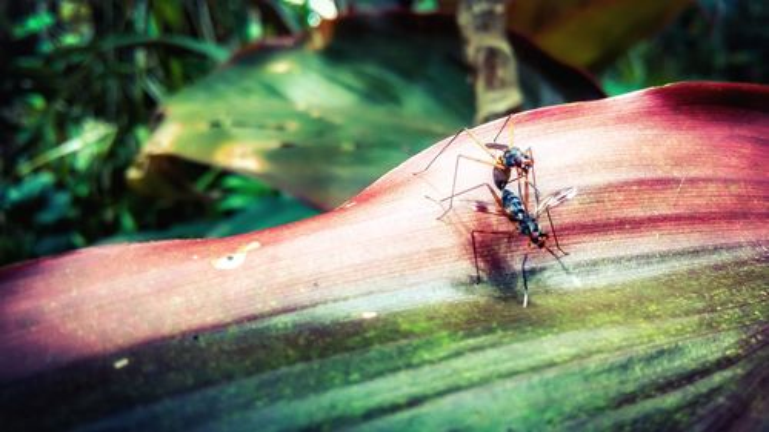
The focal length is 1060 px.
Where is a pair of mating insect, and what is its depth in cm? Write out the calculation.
Location: (508, 199)
Edge pixels: (468, 129), (565, 268)
Span in pixels = sqrt((565 - 468)^2 + (268 - 129)^2) = 169 px
Real span: about 2.3 cm
Depth = focal length * real span / span in pixels = 1060 * 2.3 / 169 = 14.4 cm
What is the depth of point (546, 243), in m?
0.135
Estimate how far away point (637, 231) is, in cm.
13.7
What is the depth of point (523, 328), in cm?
12.2
